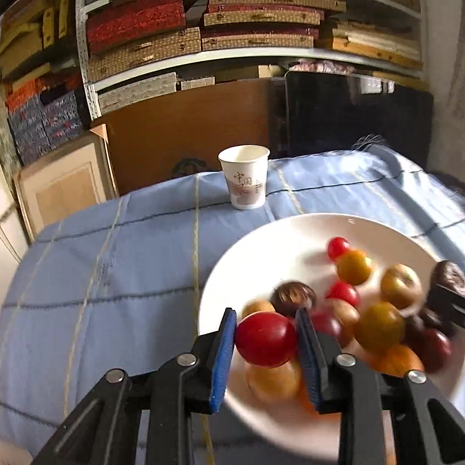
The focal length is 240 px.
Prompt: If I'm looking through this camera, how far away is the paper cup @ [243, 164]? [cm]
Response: 30.6cm

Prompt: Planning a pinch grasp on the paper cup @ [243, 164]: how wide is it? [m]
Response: 0.061m

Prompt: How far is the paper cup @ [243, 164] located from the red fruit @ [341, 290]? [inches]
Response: 8.2in

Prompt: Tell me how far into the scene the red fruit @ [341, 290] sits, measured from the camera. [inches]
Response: 8.1in

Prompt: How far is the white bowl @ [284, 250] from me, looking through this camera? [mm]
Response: 270mm

